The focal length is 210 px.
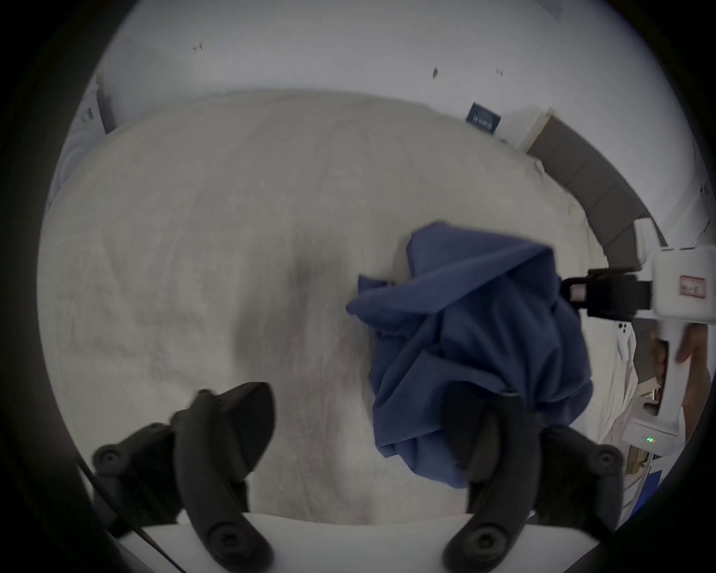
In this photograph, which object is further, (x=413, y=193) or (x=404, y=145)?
(x=404, y=145)

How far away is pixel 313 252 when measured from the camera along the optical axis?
18.8 cm

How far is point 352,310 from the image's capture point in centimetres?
16.1

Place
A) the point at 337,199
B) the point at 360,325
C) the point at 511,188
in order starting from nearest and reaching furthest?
the point at 360,325, the point at 337,199, the point at 511,188

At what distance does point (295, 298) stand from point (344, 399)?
0.09 m

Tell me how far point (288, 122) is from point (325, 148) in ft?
0.44

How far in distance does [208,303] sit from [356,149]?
0.977 feet

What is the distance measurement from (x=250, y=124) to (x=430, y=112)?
0.65 metres

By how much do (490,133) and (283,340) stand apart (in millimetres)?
1200

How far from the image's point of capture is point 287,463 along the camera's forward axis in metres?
0.11

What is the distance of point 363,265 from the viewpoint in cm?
19.2

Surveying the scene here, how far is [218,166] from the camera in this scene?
0.22 meters

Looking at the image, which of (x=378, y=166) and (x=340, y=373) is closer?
(x=340, y=373)

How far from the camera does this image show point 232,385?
125 millimetres

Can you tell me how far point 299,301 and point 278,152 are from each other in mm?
233

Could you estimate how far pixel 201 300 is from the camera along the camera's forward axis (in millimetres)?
145

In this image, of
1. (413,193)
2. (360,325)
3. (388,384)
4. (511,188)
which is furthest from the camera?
(511,188)

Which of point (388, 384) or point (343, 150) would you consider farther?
point (343, 150)

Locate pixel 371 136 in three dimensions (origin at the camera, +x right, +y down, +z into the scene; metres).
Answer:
(0.023, -0.279, 0.327)

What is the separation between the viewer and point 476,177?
0.34 metres

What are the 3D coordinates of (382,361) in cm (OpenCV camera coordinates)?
(1.7, 5.4, 14.7)

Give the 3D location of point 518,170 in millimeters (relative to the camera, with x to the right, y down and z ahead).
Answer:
(496, -362, 466)

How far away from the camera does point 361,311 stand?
156mm
